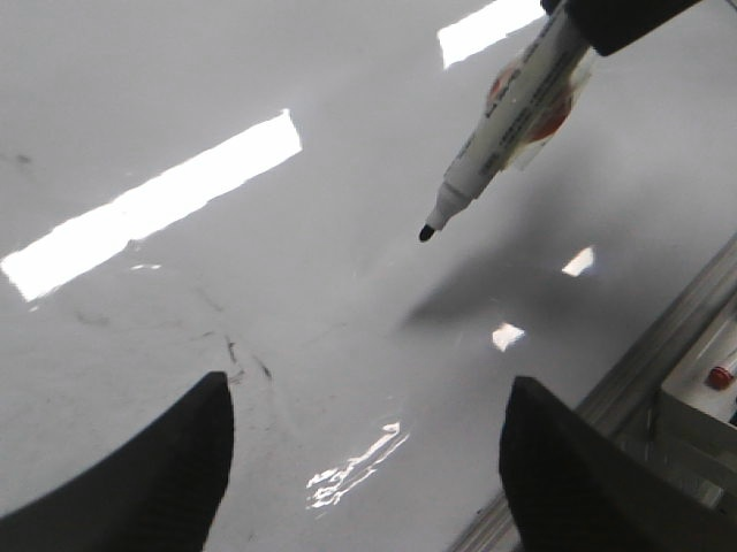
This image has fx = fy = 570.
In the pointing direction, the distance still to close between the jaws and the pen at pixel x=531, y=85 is 4.1 inches.
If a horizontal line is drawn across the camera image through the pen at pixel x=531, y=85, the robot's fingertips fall below it.
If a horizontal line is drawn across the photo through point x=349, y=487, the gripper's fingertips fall above it.
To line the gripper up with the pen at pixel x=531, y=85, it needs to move 2.2 inches right.
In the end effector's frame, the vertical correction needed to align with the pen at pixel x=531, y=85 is 2.3 inches up.
